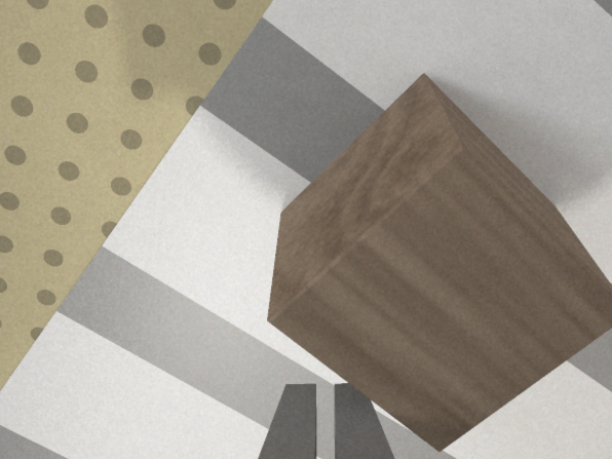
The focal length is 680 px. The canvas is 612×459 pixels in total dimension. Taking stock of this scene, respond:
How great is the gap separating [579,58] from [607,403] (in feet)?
0.274

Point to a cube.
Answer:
(434, 271)

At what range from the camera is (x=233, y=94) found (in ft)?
0.416

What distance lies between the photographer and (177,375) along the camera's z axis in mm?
157

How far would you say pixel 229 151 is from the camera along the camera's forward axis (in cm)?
13.2

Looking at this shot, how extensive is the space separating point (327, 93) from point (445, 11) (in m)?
0.026

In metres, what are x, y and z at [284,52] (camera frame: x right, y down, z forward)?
(-0.004, -0.032, 0.123)

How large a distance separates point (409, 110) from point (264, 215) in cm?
3.8

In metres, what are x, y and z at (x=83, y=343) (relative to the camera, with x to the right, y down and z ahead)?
(-0.050, 0.025, 0.154)

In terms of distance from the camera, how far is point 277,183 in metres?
0.135

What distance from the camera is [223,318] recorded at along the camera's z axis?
0.150 metres

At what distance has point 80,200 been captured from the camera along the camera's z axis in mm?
138

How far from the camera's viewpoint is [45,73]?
12.7 centimetres

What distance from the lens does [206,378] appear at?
15.7 centimetres
